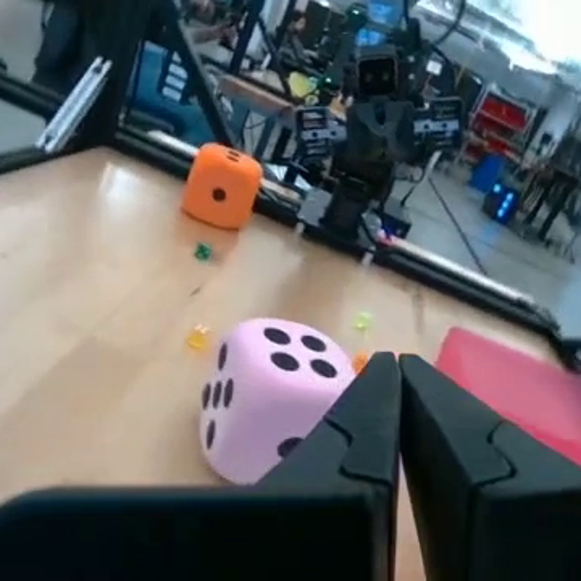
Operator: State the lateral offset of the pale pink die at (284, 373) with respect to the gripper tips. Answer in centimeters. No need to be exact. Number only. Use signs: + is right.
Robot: -5
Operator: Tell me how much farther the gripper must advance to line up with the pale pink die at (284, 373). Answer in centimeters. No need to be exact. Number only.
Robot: 16
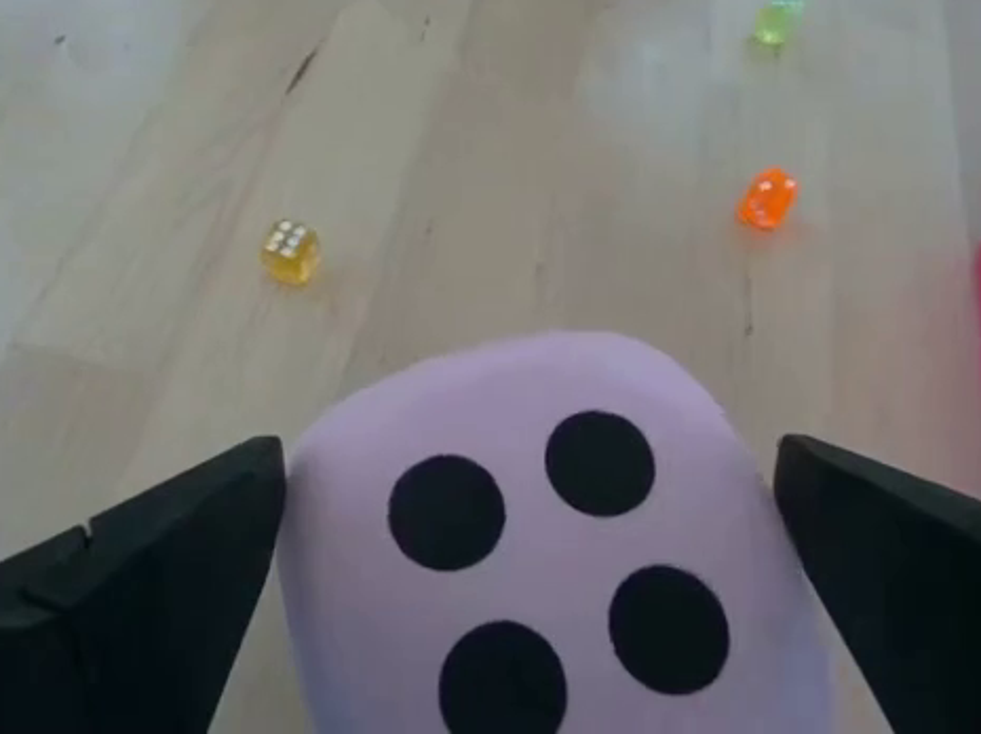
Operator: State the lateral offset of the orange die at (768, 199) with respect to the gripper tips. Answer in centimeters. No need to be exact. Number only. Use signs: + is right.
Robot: 9
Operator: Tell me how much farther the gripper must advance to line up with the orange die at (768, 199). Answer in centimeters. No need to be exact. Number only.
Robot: 13
